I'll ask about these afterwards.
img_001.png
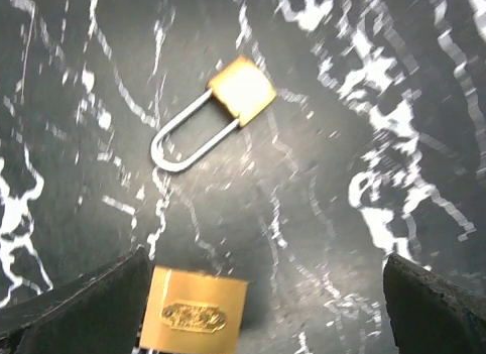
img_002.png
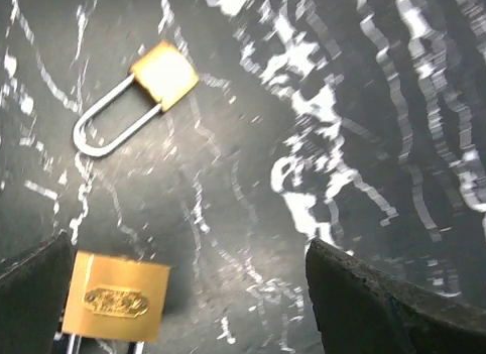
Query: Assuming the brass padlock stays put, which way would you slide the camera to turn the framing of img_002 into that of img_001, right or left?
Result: left
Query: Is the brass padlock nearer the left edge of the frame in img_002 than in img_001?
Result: yes
